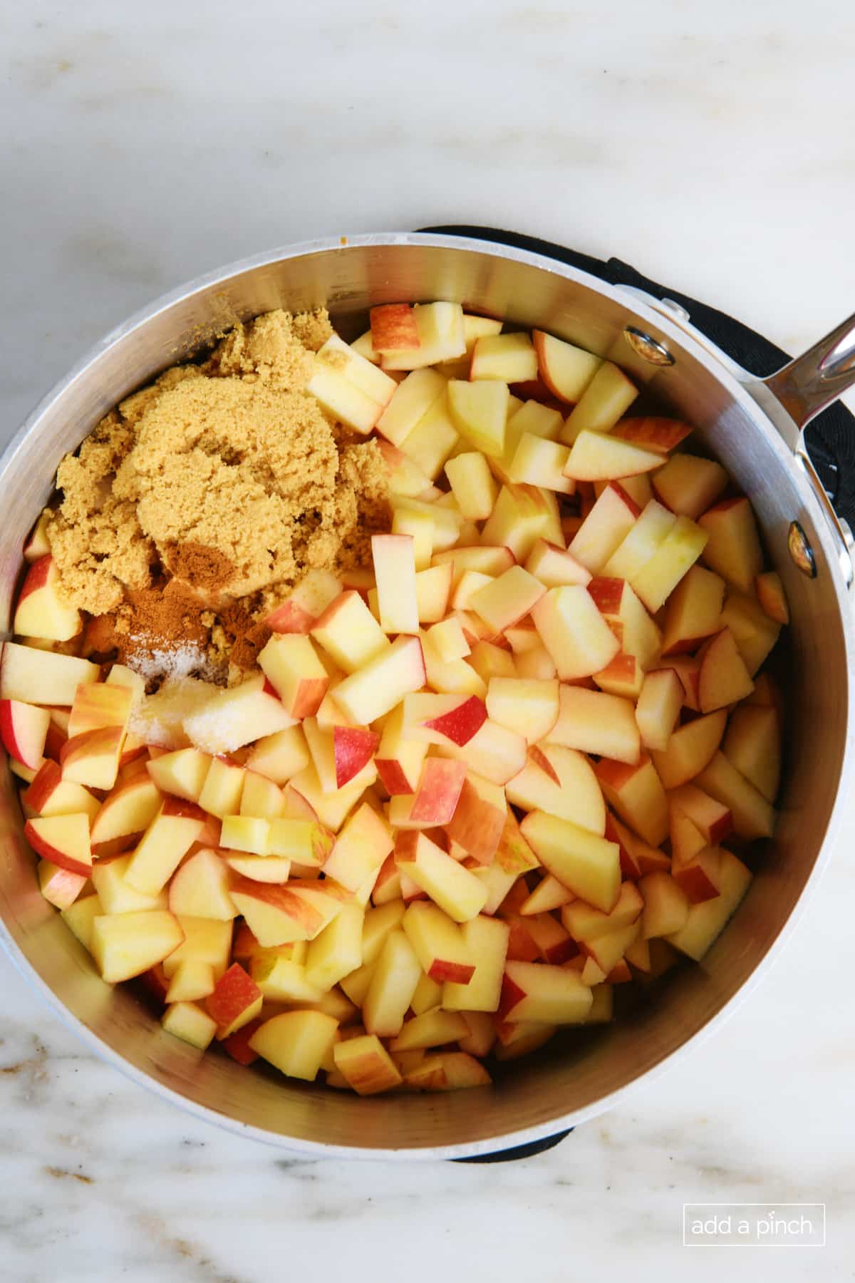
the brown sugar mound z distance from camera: 34.3 cm.
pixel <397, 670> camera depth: 34.7 cm.
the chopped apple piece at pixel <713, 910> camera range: 35.6 cm.
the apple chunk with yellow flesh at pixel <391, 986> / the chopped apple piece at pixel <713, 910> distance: 9.1 cm.
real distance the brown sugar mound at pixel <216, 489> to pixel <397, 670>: 6.8 cm.
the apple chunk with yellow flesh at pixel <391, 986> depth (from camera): 35.4 cm.
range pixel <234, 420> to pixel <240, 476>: 1.5 cm.
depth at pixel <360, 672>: 34.6 cm.
